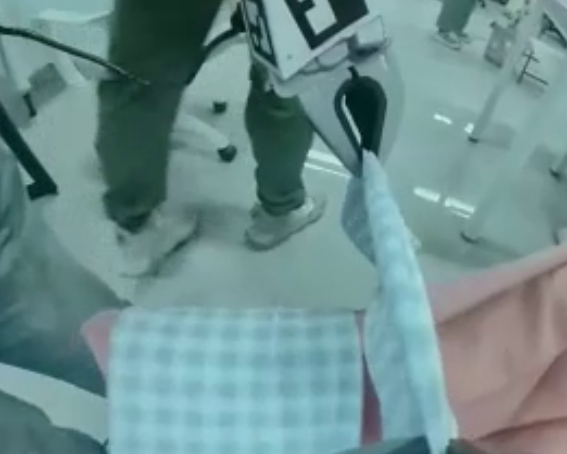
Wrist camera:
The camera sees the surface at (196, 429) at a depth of 22.6 cm.
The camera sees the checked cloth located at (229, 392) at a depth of 23.4 cm.
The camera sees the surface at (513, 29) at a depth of 207.2 cm.
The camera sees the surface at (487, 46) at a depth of 224.8 cm.
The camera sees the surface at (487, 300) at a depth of 21.6 cm.
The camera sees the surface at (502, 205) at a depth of 116.3 cm.
